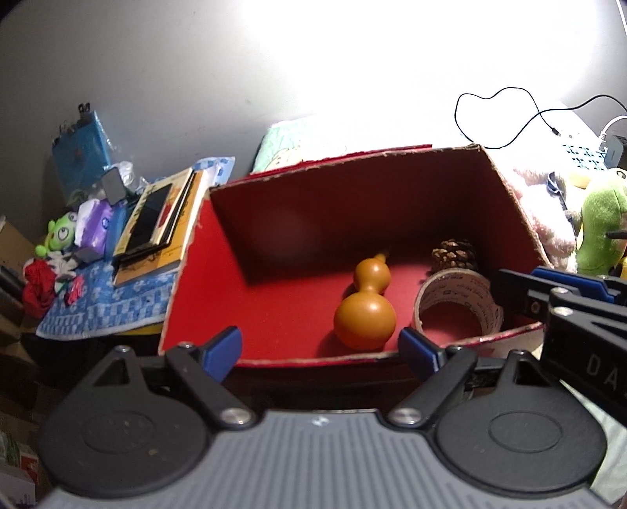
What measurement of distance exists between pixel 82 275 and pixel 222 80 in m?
0.540

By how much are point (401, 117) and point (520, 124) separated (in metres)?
0.268

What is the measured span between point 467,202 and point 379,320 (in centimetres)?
17.5

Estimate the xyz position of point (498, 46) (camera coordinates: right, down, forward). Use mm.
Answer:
(426, -517, 435)

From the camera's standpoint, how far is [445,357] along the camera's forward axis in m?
0.095

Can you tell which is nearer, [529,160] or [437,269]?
[529,160]

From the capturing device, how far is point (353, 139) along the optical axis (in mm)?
510

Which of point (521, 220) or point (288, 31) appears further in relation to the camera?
point (288, 31)

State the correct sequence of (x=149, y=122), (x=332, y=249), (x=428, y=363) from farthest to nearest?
(x=149, y=122)
(x=332, y=249)
(x=428, y=363)

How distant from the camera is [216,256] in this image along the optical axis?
29.5 cm

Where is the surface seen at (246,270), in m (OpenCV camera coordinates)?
(-0.093, 0.010, 0.357)

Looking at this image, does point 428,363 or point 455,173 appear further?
point 455,173

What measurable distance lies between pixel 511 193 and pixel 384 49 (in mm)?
488

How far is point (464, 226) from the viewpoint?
32.1cm

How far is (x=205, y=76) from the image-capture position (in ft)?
1.648

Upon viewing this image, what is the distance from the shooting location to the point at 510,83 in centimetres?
50.9

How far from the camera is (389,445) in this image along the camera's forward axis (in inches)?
2.00

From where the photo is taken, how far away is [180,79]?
1.618 feet

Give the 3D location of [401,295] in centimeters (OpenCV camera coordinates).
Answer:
(9.0, 3.7, 30.8)

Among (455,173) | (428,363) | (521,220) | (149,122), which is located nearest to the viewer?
(428,363)

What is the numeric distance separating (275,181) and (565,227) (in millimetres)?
292

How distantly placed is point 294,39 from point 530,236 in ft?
1.855

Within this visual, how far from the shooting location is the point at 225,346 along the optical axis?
122 millimetres
